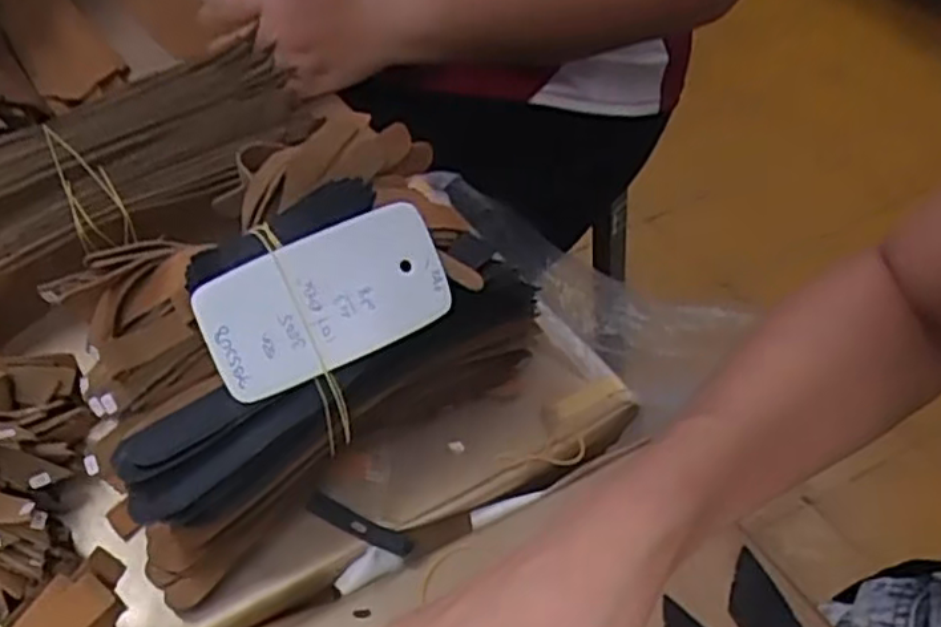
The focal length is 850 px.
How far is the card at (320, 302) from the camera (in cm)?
35.4
